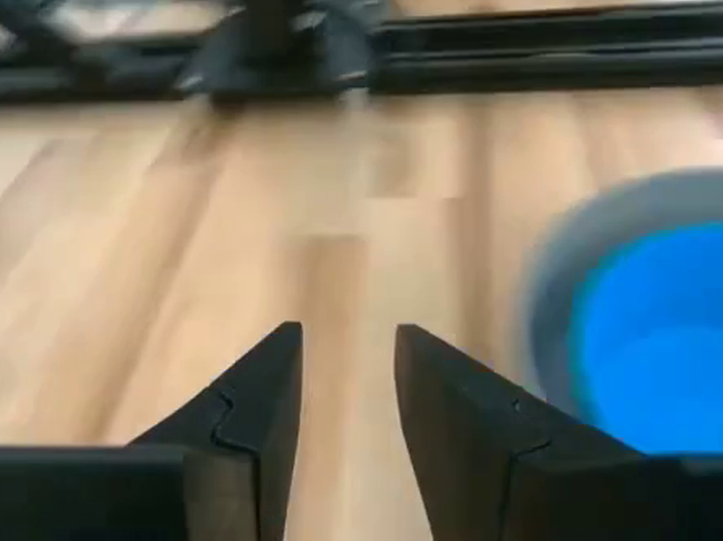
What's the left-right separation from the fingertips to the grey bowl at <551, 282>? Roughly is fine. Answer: Maybe 7 centimeters right.
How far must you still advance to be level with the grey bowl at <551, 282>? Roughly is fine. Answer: Approx. 6 centimeters.
